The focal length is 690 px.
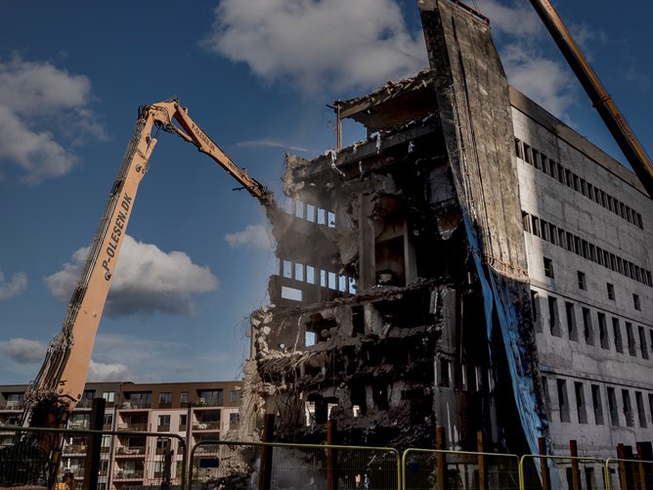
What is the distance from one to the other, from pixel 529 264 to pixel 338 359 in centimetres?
999

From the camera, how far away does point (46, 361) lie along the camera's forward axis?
2296cm

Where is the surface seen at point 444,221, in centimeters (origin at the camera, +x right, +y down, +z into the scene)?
(568, -113, 3258)

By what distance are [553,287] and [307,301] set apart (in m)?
13.7

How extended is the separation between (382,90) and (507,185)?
34.4 ft

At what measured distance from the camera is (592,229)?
3774 cm

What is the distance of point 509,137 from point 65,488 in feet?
78.3

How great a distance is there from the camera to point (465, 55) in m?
32.4

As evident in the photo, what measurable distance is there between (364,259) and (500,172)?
8382 mm

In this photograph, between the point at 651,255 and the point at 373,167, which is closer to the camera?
the point at 373,167

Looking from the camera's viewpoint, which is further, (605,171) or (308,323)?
(605,171)

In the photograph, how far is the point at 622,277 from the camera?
1543 inches

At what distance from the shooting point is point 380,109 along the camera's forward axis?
39.2m

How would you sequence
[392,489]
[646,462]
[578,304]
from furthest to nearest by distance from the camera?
1. [578,304]
2. [646,462]
3. [392,489]

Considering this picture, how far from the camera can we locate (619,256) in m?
39.5

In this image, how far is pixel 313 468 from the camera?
25.8 m

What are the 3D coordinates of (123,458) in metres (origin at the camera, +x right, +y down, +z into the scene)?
(-18.34, 19.40, 64.40)

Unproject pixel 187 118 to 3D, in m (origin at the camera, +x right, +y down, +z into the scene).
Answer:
(-6.25, -5.72, 31.72)

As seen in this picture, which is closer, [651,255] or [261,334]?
[261,334]

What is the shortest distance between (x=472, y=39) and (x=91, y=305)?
21.9m

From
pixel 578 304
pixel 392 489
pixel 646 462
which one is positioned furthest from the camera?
pixel 578 304

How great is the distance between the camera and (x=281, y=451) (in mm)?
26879

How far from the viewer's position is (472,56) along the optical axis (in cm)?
3294
